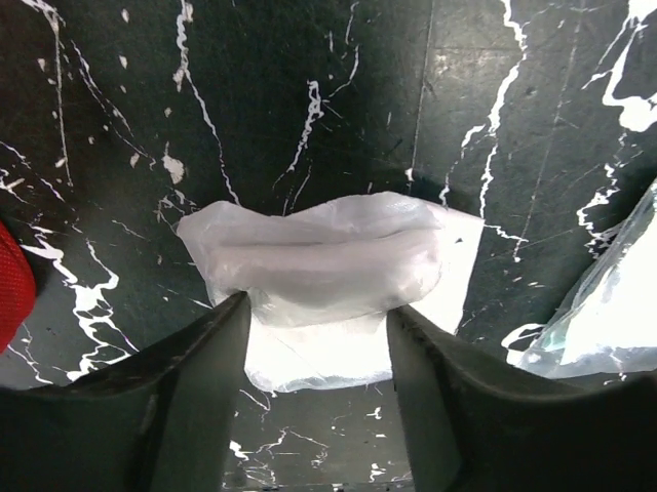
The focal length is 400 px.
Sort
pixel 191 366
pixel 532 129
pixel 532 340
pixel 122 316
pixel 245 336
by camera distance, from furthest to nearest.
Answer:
pixel 532 340, pixel 122 316, pixel 245 336, pixel 532 129, pixel 191 366

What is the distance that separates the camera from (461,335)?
0.593 ft

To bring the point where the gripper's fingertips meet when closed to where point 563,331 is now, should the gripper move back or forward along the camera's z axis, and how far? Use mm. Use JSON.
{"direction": "forward", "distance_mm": 19}

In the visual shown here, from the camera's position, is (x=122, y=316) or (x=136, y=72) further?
(x=122, y=316)

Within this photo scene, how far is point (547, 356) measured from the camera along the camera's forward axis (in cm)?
19.3

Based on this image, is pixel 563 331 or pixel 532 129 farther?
pixel 563 331

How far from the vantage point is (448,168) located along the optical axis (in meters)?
0.119

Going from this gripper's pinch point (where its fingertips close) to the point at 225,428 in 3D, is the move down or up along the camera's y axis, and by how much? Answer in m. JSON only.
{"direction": "down", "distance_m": 0.034}

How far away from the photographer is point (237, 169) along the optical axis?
0.118m

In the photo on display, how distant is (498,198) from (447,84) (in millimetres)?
44

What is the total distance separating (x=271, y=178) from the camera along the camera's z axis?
0.395 ft

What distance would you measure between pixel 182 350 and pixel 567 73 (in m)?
0.115

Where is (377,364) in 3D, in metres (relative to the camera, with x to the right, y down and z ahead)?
(0.023, 0.048, 0.168)

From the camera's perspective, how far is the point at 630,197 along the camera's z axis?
12.8cm

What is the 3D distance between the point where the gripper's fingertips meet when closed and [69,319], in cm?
10.5

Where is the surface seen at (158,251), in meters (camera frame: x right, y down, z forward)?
(-0.057, 0.001, 0.140)

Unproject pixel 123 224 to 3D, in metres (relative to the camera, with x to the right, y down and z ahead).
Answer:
(-0.065, -0.008, 0.132)

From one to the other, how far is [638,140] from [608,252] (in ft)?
0.139

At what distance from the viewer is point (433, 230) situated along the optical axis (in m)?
0.126

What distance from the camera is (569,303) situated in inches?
6.39

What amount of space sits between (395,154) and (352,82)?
0.025 metres

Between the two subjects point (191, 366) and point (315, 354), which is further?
point (315, 354)

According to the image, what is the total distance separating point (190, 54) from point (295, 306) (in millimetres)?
78

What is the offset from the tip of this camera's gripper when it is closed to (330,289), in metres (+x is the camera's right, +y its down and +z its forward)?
(0.005, -0.006, -0.023)

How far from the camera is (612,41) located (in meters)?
0.096

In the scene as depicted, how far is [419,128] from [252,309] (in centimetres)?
7.9

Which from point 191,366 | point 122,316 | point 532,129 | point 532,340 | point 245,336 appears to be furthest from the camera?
point 532,340
